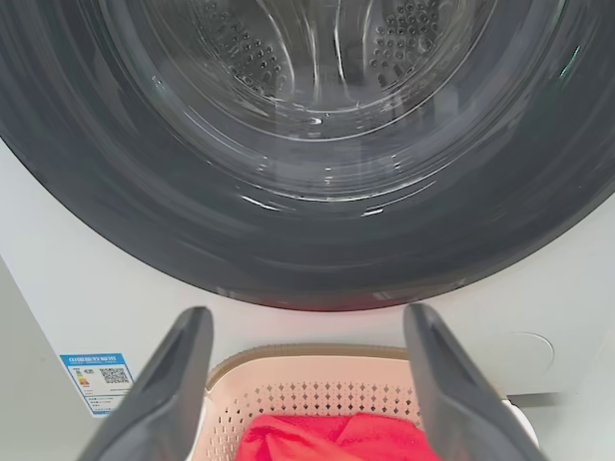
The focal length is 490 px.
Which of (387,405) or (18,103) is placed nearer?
(18,103)

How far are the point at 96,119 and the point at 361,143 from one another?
189mm

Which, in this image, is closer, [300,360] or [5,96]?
[5,96]

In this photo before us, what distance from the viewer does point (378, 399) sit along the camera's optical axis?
0.447 meters

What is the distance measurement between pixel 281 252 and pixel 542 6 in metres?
0.242

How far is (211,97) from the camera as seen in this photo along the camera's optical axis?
363 millimetres

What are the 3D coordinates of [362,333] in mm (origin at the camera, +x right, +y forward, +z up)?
(53, 463, -99)

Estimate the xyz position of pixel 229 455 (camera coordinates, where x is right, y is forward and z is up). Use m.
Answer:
(-0.069, 0.420, -0.201)

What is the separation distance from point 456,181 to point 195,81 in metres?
0.201

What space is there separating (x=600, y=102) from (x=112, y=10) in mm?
321

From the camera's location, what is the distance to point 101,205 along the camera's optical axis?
363 millimetres

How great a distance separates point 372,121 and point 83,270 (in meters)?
0.289

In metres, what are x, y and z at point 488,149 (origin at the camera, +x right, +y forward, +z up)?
(0.127, 0.348, 0.056)

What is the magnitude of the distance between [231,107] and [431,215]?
6.63 inches

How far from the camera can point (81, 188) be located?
0.356 m

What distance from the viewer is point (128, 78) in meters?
0.339

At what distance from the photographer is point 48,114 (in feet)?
1.078

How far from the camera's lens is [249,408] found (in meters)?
0.453

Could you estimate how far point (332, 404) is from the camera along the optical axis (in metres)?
0.458

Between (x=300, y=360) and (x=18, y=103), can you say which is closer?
(x=18, y=103)

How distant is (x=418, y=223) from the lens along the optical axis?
36.7cm
